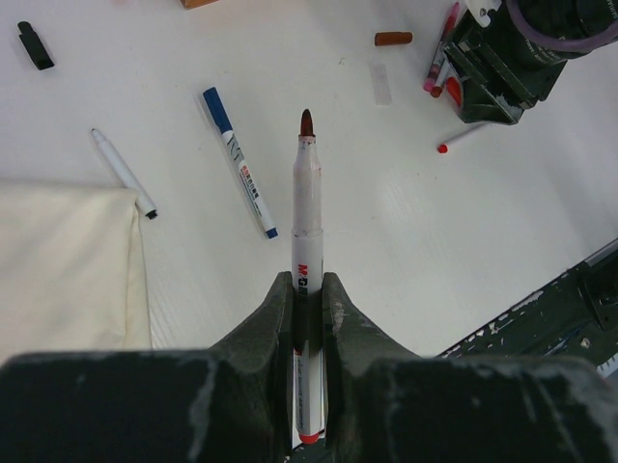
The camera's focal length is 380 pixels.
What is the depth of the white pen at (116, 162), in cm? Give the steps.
True span ≈ 8.5 cm
Edge pixels: (93, 128), (154, 217)
Apparent span = √((154 − 93)² + (217 − 128)²) = 108 px
Distance = focal length × true span ÷ apparent span = 380 × 8.5 ÷ 108 = 29.9 cm
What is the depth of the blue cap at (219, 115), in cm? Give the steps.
True span ≈ 3.8 cm
Edge pixels: (208, 90), (226, 130)
Apparent span = √((226 − 208)² + (130 − 90)²) = 44 px
Distance = focal length × true span ÷ apparent span = 380 × 3.8 ÷ 44 = 32.8 cm
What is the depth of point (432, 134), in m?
0.394
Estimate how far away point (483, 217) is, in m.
0.403
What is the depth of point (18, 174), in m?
0.280
